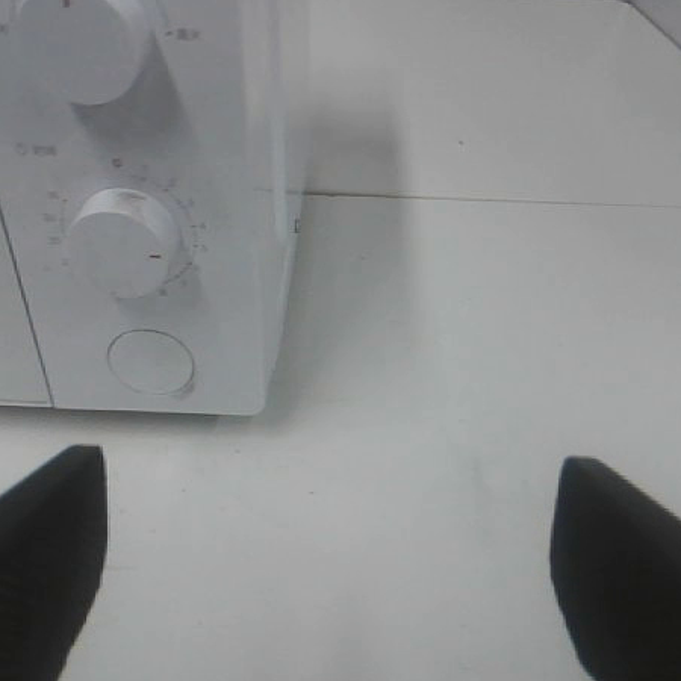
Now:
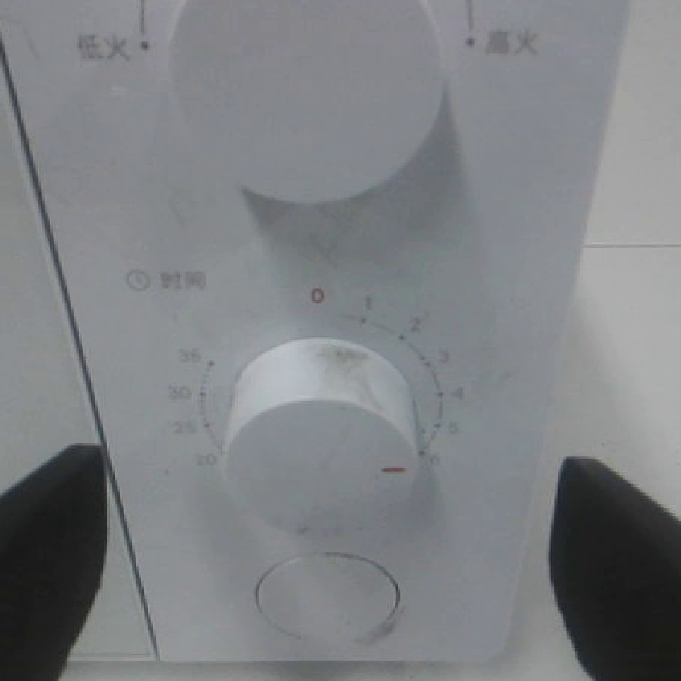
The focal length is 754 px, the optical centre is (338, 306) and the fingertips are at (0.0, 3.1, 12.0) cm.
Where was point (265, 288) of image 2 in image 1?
[88, 157]
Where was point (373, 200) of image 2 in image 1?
[136, 110]
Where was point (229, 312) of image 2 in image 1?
[71, 170]
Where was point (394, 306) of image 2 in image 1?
[159, 171]
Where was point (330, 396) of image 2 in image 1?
[115, 211]
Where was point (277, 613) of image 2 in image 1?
[122, 373]
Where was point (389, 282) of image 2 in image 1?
[154, 157]
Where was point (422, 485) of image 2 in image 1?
[192, 285]
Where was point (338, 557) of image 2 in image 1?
[152, 333]
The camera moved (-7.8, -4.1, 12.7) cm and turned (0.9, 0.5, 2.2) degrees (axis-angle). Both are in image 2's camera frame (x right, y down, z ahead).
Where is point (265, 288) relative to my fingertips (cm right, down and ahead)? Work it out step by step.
Same point in image 1: (88, 157)
Lens distortion: small
With the camera's turn undone = (88, 157) rotated by (-0.9, -0.5, -2.2) degrees = (76, 179)
Parallax in x = 76 - 265 = -189 px
Pixels from centre = 76 - 338 = -262 px
Depth = (focal length * move right - pixels from centre * move ahead) / parallax = (754 * (-7.8) - (-262) * 12.7) / (-189) = (-5881.2 - (-3327.4)) / (-189) = -2553.8 / (-189) = 13.5 cm
Right of the camera = (x - centre x) * depth / focal length = (265 - 338) * 13.5 / 754 = -1.3 cm
Down from the camera = (y - centre y) * depth / focal length = (288 - 306) * 13.5 / 754 = -0.3 cm
From the fingertips = (right, down, depth) - fingertips = (-1.3, -0.3, 13.5) - (0.0, 3.1, 12.0) = (-1.3, -3.4, 1.5) cm
Between the fingers? no
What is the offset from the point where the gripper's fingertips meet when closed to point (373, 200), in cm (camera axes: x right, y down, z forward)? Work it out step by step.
Same point in image 1: (136, 110)
Lens distortion: small
With the camera's turn undone = (136, 110) rotated by (-0.9, -0.5, -2.2) degrees = (123, 130)
Parallax in x = 123 - 373 = -250 px
Pixels from centre = 123 - 338 = -215 px
Depth = (focal length * move right - pixels from centre * move ahead) / parallax = (754 * (-7.8) - (-215) * 12.7) / (-250) = (-5881.2 - (-2730.5)) / (-250) = -3150.7 / (-250) = 12.6 cm
Right of the camera = (x - centre x) * depth / focal length = (373 - 338) * 12.6 / 754 = 0.6 cm
Down from the camera = (y - centre y) * depth / focal length = (200 - 306) * 12.6 / 754 = -1.8 cm
From the fingertips = (right, down, depth) - fingertips = (0.6, -1.8, 12.6) - (0.0, 3.1, 12.0) = (0.6, -4.9, 0.6) cm
Between the fingers? no
